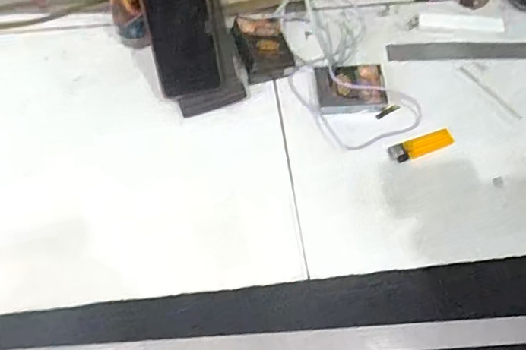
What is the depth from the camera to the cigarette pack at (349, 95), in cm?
62.8
